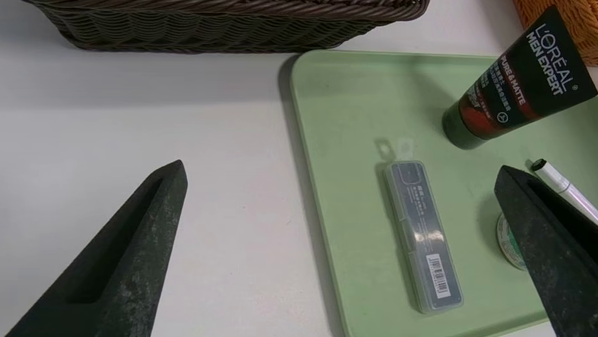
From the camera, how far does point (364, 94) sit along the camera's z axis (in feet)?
1.276

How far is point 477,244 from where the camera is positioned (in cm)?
36.4

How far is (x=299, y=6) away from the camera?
0.276 meters

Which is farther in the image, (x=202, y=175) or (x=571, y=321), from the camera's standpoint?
(x=202, y=175)

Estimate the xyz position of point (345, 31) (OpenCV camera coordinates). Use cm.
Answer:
(3.8, -11.0, 34.0)

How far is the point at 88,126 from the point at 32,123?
0.115 ft

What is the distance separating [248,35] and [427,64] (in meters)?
0.197

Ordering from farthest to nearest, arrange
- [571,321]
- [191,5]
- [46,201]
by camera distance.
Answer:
[46,201] → [191,5] → [571,321]

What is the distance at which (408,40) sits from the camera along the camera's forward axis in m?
0.439

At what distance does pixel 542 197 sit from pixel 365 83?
1.004ft

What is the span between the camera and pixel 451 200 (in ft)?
1.226

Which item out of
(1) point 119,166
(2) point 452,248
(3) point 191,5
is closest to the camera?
(3) point 191,5

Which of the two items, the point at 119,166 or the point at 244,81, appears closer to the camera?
the point at 119,166

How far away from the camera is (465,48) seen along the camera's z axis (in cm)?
46.3

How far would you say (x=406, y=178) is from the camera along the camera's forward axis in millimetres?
349

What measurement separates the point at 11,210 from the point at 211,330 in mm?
149

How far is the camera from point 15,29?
31.3cm

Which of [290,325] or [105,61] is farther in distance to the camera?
[105,61]

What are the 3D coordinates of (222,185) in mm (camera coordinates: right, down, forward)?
(-57, 13, 315)

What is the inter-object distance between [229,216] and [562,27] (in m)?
0.280

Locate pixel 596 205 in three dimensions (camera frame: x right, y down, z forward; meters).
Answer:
(0.317, 0.039, 0.432)

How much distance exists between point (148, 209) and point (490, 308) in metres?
0.334

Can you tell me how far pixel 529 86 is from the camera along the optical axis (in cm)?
32.5
